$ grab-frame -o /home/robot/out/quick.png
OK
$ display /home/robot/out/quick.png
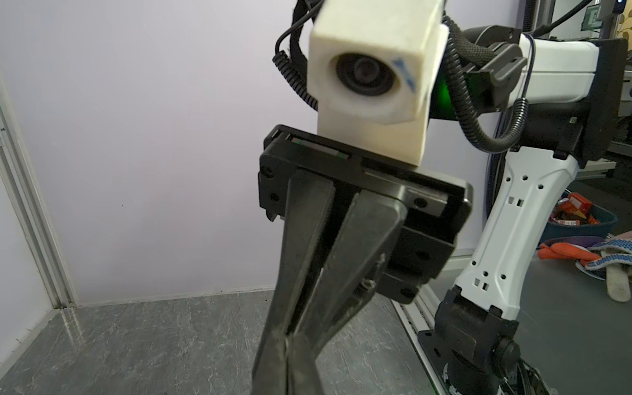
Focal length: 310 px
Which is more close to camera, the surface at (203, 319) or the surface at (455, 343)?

The surface at (455, 343)

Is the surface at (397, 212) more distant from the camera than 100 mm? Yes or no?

Yes

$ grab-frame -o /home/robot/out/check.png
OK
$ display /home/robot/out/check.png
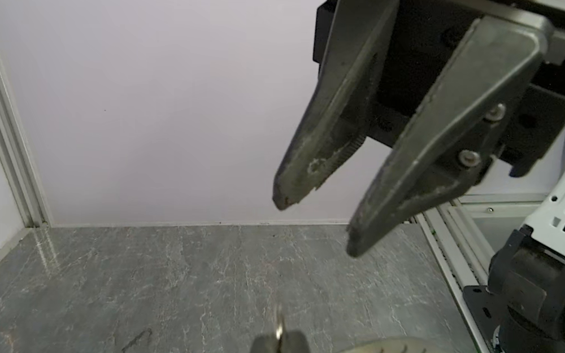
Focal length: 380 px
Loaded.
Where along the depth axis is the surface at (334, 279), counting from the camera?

581 mm

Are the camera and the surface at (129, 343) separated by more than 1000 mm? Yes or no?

No

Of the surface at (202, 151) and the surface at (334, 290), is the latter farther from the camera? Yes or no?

No

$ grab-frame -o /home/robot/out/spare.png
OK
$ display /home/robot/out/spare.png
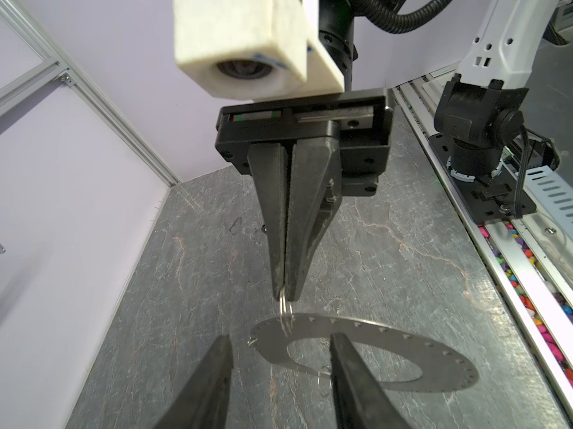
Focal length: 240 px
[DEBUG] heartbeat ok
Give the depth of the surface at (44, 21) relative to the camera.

522 mm

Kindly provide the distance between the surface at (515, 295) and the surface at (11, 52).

982 mm

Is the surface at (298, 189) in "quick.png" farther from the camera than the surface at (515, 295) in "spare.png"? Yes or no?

No

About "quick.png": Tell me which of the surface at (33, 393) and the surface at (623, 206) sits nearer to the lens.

The surface at (33, 393)

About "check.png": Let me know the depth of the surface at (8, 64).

632 mm

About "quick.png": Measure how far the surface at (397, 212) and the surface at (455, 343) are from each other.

364 mm

